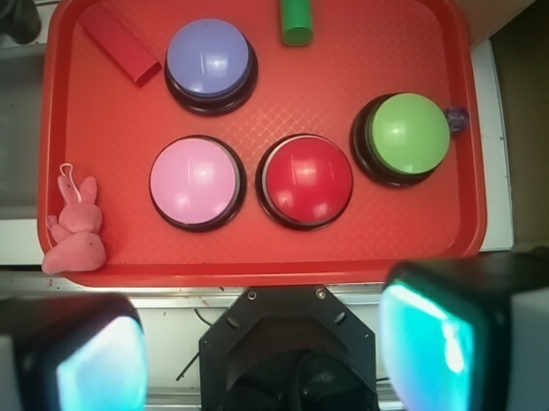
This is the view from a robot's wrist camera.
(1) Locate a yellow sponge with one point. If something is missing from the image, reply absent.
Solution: absent
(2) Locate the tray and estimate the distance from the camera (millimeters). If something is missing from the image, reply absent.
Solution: (260, 264), 299 mm
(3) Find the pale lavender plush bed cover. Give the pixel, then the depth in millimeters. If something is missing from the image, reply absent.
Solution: absent
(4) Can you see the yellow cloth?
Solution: No.
